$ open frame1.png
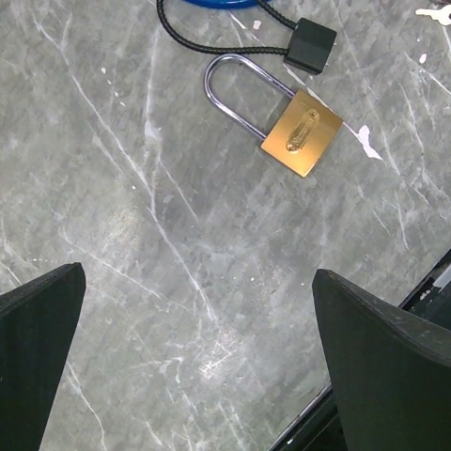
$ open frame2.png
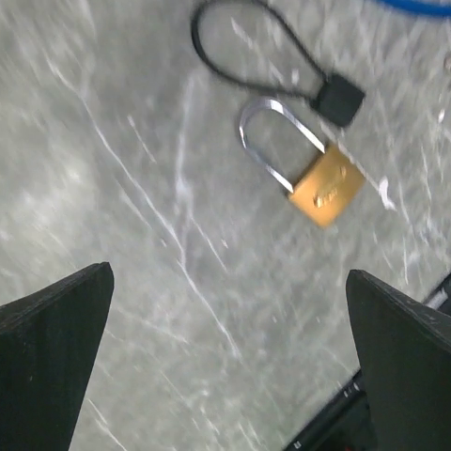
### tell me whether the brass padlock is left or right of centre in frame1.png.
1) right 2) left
1)

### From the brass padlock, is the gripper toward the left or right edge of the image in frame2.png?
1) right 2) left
2)

